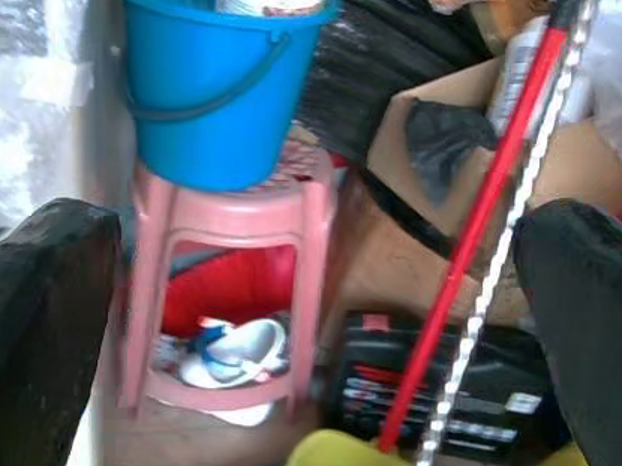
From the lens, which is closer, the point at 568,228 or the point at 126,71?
the point at 568,228

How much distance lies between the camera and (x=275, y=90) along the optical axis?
2.352 feet

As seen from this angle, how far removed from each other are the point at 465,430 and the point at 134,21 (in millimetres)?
749

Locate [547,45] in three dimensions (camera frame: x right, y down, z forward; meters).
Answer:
(0.228, -0.181, 0.589)

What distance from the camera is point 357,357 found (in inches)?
36.67

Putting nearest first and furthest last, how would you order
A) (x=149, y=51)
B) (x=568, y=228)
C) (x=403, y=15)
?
(x=568, y=228)
(x=149, y=51)
(x=403, y=15)

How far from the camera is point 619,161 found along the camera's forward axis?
74.8cm

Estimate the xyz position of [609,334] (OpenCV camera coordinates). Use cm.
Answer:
(3.7, 1.3, 8.0)

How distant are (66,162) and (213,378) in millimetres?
553

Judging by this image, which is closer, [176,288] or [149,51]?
[149,51]

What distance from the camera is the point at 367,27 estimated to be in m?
0.886

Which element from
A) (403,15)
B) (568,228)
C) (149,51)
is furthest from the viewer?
(403,15)

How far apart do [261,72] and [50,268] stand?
64.0 centimetres

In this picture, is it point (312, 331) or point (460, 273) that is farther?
point (312, 331)

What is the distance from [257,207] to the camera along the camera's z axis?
2.674 ft

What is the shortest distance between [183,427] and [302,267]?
0.348 metres

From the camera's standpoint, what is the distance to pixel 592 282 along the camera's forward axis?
0.268 ft

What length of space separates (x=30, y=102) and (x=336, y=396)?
68.5 cm

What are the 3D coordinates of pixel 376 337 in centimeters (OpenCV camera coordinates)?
(9.5, 15.3, 91.9)

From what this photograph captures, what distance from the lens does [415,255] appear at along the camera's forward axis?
3.089ft

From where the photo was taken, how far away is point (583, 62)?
2.417 ft

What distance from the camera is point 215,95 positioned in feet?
2.290

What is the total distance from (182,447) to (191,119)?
0.552 m
